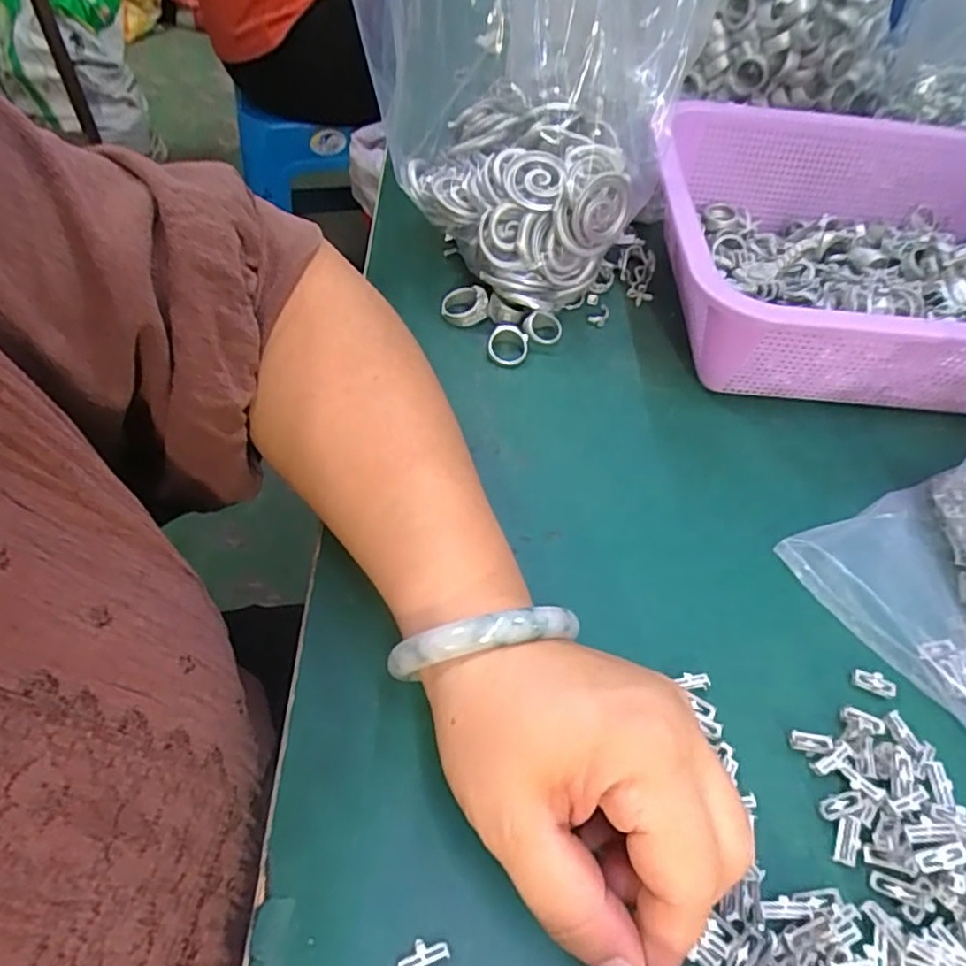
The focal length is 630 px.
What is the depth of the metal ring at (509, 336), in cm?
37.1
